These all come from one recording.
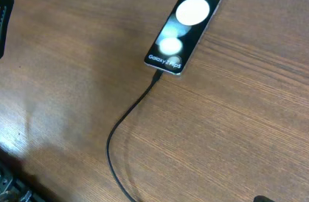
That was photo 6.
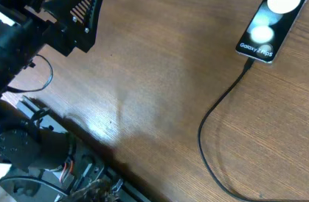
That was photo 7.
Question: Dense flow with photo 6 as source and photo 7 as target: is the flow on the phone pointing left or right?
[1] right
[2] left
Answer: 1

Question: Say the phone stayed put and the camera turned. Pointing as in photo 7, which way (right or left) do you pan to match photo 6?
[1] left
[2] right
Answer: 2

